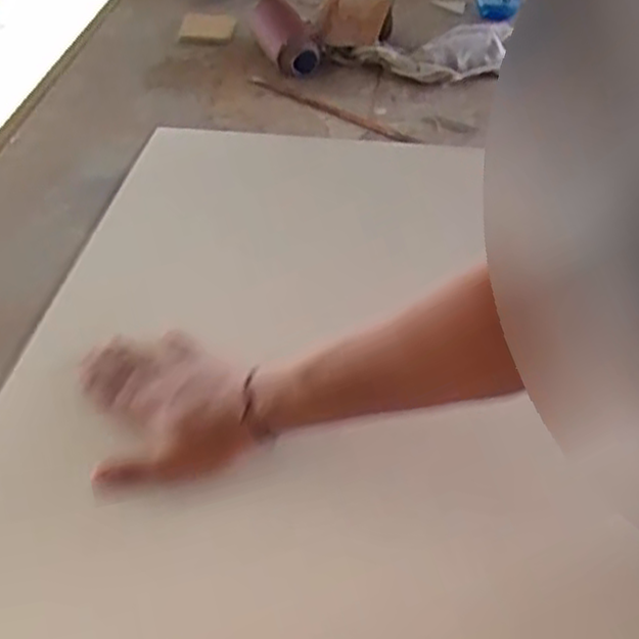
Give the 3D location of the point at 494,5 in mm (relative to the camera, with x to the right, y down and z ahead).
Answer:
(247, -443, 1114)

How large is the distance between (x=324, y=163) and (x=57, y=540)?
0.50 m

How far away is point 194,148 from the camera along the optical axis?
87.2 cm

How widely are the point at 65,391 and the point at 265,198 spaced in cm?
32.7

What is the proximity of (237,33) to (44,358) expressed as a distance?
0.60m

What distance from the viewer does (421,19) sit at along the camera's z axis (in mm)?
1124

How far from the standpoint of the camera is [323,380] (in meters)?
0.54

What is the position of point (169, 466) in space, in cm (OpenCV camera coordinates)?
(-10.5, 10.3, 55.7)

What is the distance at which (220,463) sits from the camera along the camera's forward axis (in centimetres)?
56.2

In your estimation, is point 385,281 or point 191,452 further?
point 385,281

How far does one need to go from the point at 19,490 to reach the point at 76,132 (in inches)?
17.84

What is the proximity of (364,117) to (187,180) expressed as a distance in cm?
24.9

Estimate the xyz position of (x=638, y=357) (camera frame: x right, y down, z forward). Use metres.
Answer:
(0.576, 0.068, 1.435)

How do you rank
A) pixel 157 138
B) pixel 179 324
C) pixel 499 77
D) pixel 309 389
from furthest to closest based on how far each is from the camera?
pixel 499 77
pixel 157 138
pixel 179 324
pixel 309 389

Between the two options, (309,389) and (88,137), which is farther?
(88,137)

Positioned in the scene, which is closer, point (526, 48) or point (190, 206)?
point (190, 206)

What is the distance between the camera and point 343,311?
86.8 cm

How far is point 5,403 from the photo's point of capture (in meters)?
0.60

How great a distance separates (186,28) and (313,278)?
0.45 meters

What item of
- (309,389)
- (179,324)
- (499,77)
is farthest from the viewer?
(499,77)

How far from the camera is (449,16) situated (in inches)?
45.33

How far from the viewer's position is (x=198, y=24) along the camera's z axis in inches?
41.87

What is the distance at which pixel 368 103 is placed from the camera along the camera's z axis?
0.96 m
